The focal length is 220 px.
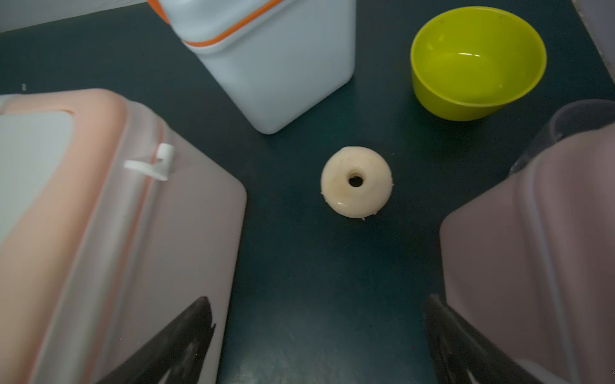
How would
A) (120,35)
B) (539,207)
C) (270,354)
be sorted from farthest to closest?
(120,35) > (270,354) > (539,207)

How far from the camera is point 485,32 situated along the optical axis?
9.07 inches

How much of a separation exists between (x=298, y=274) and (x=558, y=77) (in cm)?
35.1

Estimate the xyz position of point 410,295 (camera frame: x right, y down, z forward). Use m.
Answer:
(0.091, 0.093, 0.201)

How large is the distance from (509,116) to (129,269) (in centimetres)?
35.6

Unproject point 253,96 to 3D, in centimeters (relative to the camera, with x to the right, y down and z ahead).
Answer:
(-6.0, -8.7, 21.6)

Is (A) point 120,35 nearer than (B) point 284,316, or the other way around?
(B) point 284,316

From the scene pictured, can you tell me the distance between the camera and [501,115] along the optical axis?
23.8 cm

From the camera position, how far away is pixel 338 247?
225 mm

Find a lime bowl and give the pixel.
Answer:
(476, 63)

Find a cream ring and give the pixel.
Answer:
(356, 181)

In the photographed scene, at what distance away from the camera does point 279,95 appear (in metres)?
0.232

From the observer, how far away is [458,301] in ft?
0.546

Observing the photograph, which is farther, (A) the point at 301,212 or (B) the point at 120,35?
(B) the point at 120,35

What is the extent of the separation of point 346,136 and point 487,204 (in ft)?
0.532

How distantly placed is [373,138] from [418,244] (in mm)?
119

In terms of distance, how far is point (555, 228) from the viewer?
8.0cm

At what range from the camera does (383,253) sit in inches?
8.48

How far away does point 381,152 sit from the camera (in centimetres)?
24.8
